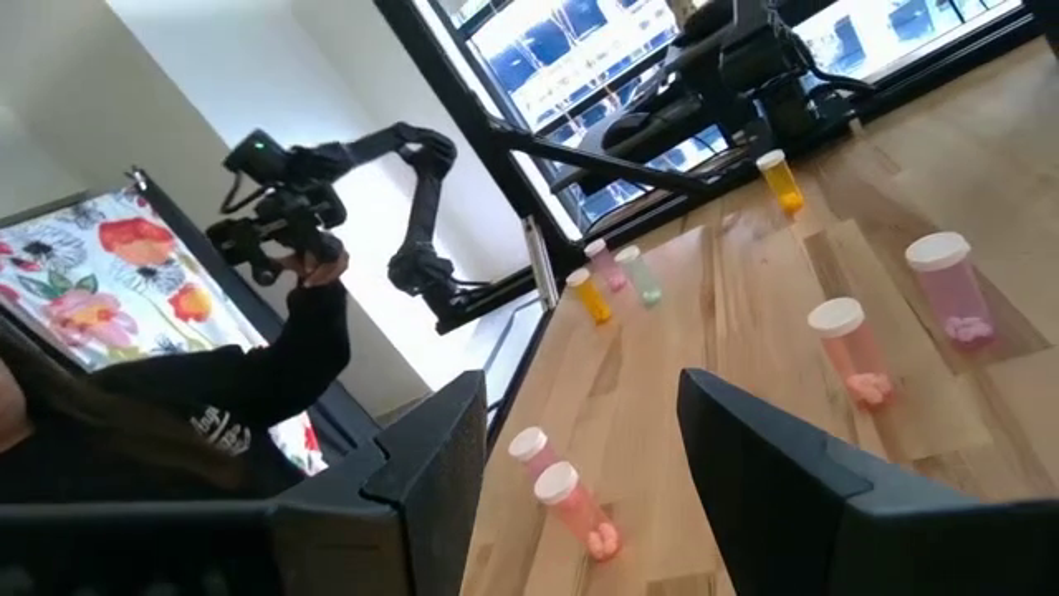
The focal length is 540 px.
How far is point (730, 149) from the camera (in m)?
0.81
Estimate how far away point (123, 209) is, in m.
2.40
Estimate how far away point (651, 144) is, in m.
1.09
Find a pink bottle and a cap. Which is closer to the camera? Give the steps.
Pink bottle: pixel (935, 255), depth ≈ 27.9 cm
Cap: pixel (556, 482), depth ≈ 31.1 cm
Comparison: 27.9 < 31.1
Answer: pink bottle
